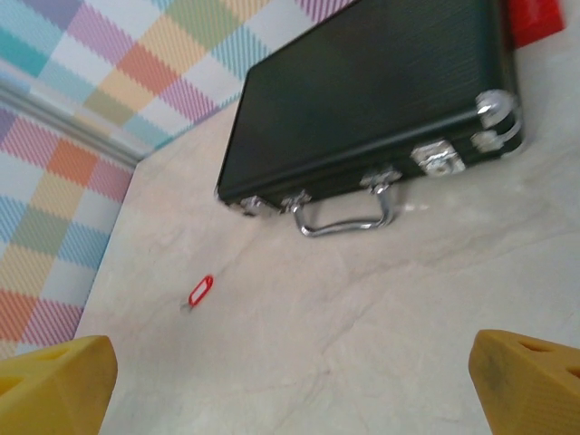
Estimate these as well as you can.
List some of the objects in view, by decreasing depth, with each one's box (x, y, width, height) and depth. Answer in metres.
- red key tag: [188, 275, 26, 33]; 0.458 m
- black briefcase: [217, 0, 306, 237]; 0.287 m
- red box: [508, 0, 57, 47]; 0.272 m

